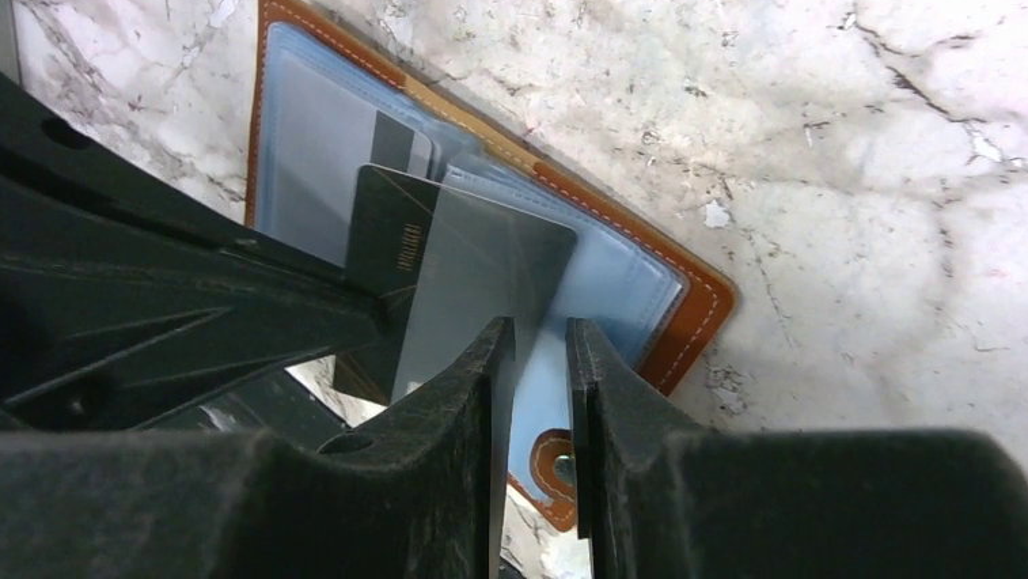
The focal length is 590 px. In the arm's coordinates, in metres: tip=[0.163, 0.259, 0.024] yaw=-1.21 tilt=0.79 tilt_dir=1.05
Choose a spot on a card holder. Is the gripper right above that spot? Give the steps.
Card holder: at (659, 317)
Going straight down, the gripper lands at: (553, 322)
Offset right in the image ≈ 0.028 m
Offset up in the image ≈ 0.006 m
Image right, in the arm's axes = (cos(yaw), sin(yaw)) = (cos(-1.21), sin(-1.21)) = (0.353, -0.936)
Image up, in the arm's axes = (-sin(yaw), cos(yaw)) = (0.936, 0.353)
Move = offset right × image right + offset up × image up = 0.028 × (0.353, -0.936) + 0.006 × (0.936, 0.353) = (0.015, -0.024) m
Goal = tip + move = (0.163, 0.259) + (0.015, -0.024) = (0.178, 0.235) m
Distance to move = √(0.015² + (-0.024)²) = 0.028 m
Lined up (within 0.02 m)? 0.028 ≥ 0.02, so no
